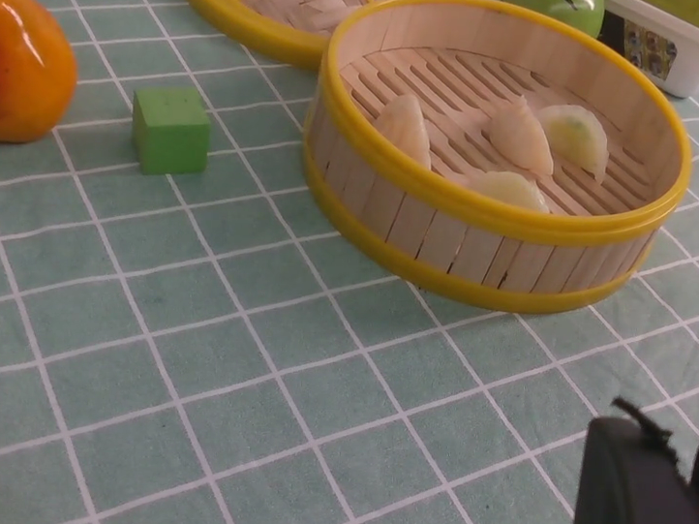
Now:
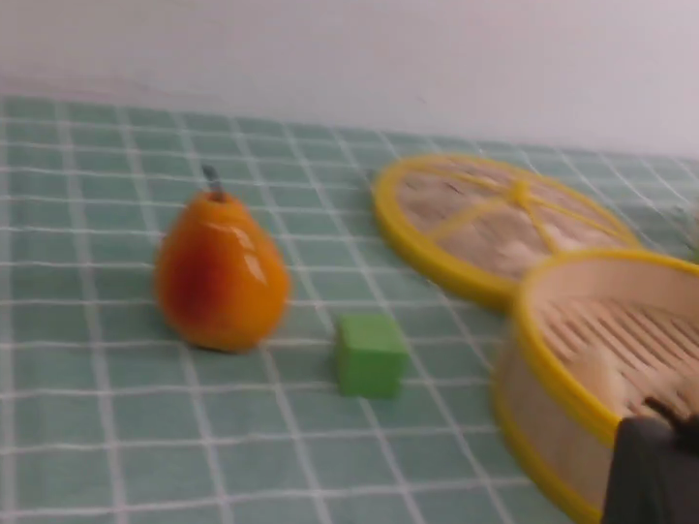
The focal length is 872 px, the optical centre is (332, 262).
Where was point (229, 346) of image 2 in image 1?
[14, 136]
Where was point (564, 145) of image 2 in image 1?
out of view
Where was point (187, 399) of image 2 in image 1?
out of view
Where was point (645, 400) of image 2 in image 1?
[449, 143]
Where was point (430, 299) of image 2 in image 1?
[241, 64]
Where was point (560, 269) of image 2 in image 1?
[370, 20]
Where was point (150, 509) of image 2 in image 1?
out of view
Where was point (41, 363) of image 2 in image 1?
out of view
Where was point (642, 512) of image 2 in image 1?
on the gripper
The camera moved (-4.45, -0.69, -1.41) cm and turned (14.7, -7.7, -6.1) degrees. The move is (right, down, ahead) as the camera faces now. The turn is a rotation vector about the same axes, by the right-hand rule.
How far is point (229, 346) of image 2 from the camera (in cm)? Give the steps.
Match in image 1: (14, 136)
Lens distortion: small
Without the rotation = (14, 136) rotated by (-14.7, 7.7, 6.1) degrees = (146, 336)
Disparity in x = 146 − 229 = -83 px
Pixels from centre = 146 − 332 = -186 px
Depth = (focal length × move right − pixels from centre × move ahead) ÷ disparity = (872 × (-4.45) − (-186) × (-1.41)) ÷ (-83) = (-3880.4 − 262.26) ÷ (-83) = -4142.66 ÷ (-83) = 49.9 cm
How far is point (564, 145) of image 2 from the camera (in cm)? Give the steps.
Match in image 1: out of view, so can't triangulate
Depth ≈ 92.6 cm
